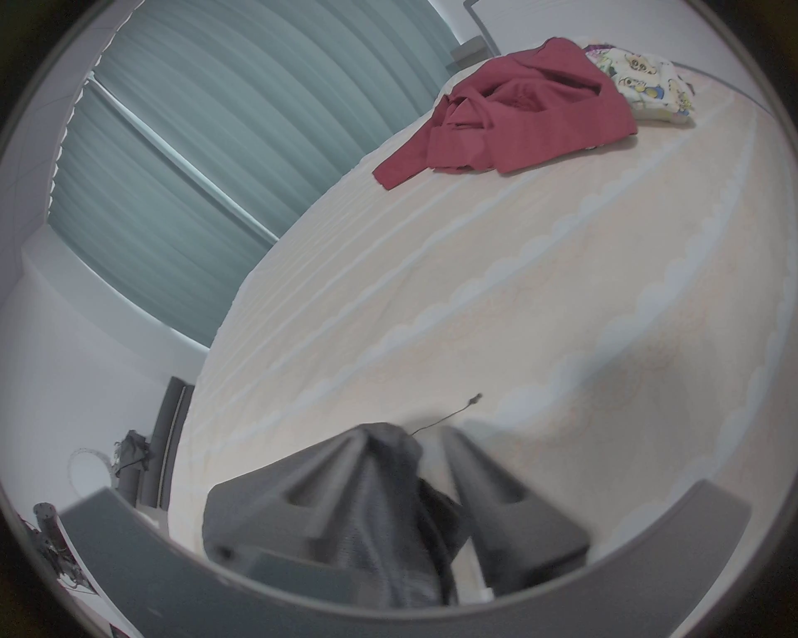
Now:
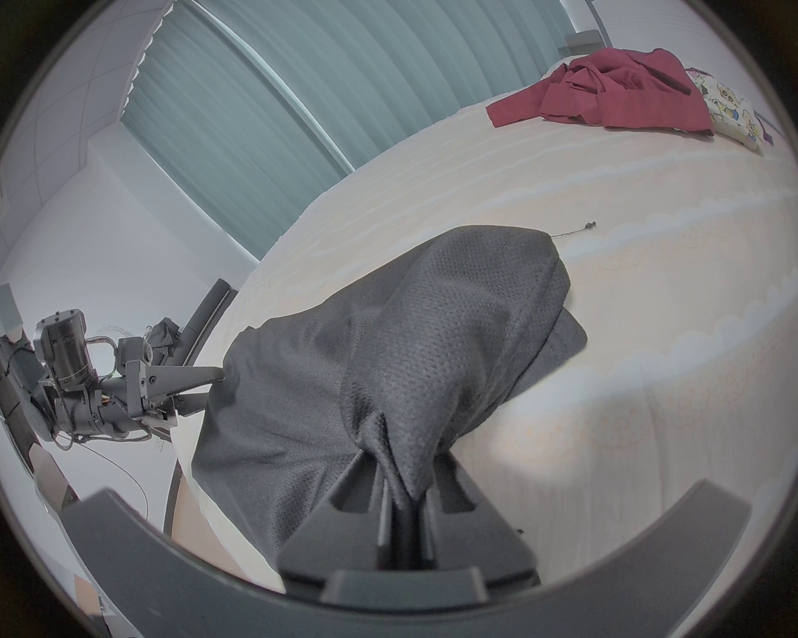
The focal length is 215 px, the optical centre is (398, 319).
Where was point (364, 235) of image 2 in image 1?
[276, 369]
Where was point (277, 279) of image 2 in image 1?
[218, 402]
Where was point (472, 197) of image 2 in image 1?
[359, 332]
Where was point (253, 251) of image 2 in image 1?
[198, 339]
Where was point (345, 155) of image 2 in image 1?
[265, 226]
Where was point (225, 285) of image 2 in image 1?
[179, 382]
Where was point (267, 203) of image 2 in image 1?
[201, 289]
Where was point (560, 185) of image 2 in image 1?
[445, 314]
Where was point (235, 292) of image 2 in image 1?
[190, 389]
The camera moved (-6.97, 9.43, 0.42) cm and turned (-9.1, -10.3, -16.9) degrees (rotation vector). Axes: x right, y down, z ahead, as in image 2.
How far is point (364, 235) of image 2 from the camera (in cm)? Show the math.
In image 1: (276, 369)
Lens distortion: too large to triangulate
Depth ≈ 27.8 cm
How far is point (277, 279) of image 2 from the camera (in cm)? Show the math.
In image 1: (218, 402)
Lens distortion: too large to triangulate
Depth ≈ 43.4 cm
